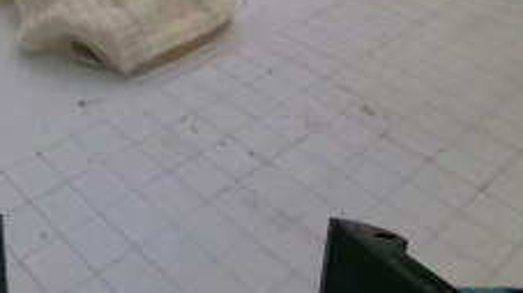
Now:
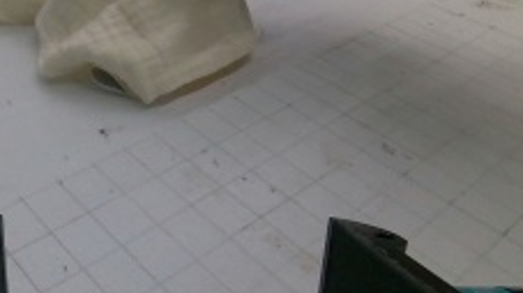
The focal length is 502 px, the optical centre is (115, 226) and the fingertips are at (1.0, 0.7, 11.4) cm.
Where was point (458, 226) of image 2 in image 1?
[435, 183]
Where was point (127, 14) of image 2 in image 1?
out of view
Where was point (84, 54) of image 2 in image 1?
[61, 25]
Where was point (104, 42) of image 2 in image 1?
[81, 12]
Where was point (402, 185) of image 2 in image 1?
[380, 145]
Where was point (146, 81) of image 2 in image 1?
[123, 51]
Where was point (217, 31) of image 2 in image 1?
out of view
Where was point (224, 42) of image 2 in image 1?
[203, 9]
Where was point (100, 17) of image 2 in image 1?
out of view
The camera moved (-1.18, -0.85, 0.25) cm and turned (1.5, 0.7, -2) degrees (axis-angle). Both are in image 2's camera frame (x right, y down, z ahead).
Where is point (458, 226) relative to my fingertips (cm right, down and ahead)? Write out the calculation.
Match in image 1: (435, 183)
Lens distortion: small
Without the rotation = (435, 183) rotated by (-1.5, -0.7, 2) degrees = (427, 207)
Shift in x = 427 - 458 = -31 px
Pixels from centre = 427 - 115 = 312 px
Depth = (focal length × move right - pixels from centre × move ahead) / shift = (502 × (-1.18) - 312 × 0.25) / (-31) = (-592.36 - 78) / (-31) = -670.36 / (-31) = 21.6 cm
Right of the camera = (x - centre x) × depth / focal length = (458 - 115) × 21.6 / 502 = 14.8 cm
Down from the camera = (y - centre y) × depth / focal length = (226 - 226) × 21.6 / 502 = 0.0 cm
From the fingertips = (right, down, depth) - fingertips = (14.8, 0.0, 21.6) - (1.0, 0.7, 11.4) = (13.8, -0.7, 10.2) cm
Is that point where the fingertips would close? no
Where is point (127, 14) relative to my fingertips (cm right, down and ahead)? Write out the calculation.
Match in image 1: out of view, so can't triangulate
Estimated depth ≈ 26.8 cm
Right of the camera = (x - centre x) × depth / focal length = (127 - 115) × 26.8 / 502 = 0.6 cm
Down from the camera = (y - centre y) × depth / focal length = (14 - 226) × 26.8 / 502 = -11.3 cm
From the fingertips = (right, down, depth) - fingertips = (0.6, -11.3, 26.8) - (1.0, 0.7, 11.4) = (-0.4, -12.0, 15.4) cm
Is that point where the fingertips would close? no
